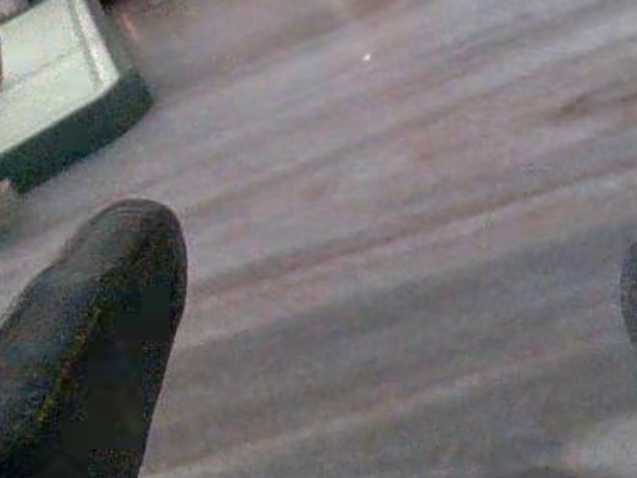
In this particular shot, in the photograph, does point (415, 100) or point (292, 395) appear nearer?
point (292, 395)

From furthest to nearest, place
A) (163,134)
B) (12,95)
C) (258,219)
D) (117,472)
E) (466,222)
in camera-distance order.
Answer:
(12,95) → (163,134) → (258,219) → (466,222) → (117,472)

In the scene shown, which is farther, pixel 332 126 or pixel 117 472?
pixel 332 126

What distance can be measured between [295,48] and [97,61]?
12.5cm

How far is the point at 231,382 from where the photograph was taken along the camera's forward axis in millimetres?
189

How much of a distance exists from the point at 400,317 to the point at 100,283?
11.1 centimetres

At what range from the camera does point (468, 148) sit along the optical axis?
0.22 metres

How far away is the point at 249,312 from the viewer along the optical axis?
8.11 inches

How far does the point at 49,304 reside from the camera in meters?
0.08

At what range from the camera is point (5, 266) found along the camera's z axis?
29.7cm

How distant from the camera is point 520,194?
0.634 ft

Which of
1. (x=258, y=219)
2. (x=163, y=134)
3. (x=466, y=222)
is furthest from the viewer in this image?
(x=163, y=134)

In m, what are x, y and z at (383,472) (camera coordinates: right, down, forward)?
(0.014, 0.050, 0.151)

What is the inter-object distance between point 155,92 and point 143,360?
32.0cm

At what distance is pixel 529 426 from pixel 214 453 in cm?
7.7

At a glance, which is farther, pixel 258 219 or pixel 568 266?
pixel 258 219

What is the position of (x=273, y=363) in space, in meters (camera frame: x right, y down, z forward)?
(-0.012, 0.033, 0.186)

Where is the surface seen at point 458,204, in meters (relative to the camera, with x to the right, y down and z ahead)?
(0.041, -0.010, 0.201)

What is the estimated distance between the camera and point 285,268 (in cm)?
21.5

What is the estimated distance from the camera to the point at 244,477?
0.17 m

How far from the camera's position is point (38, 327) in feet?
0.24

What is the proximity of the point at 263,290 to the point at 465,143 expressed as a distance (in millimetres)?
81

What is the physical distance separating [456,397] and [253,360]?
61mm
